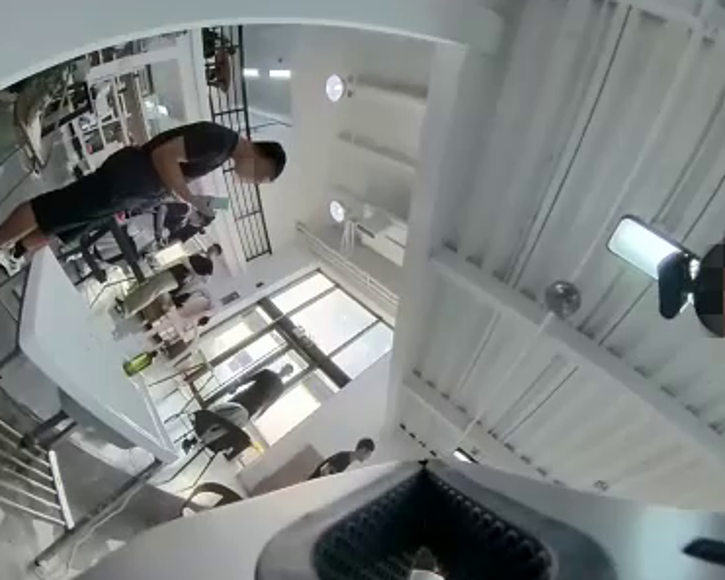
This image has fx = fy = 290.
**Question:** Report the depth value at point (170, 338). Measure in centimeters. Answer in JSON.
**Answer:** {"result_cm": 578.7}

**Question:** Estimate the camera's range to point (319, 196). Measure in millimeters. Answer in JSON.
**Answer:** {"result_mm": 8465}

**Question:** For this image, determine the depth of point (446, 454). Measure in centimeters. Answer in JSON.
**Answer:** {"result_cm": 407.4}

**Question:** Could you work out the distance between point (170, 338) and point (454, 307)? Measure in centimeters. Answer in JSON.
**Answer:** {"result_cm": 588.1}

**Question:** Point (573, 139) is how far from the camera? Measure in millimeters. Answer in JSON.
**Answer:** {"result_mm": 1230}

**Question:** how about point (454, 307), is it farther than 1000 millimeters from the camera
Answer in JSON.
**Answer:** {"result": true}

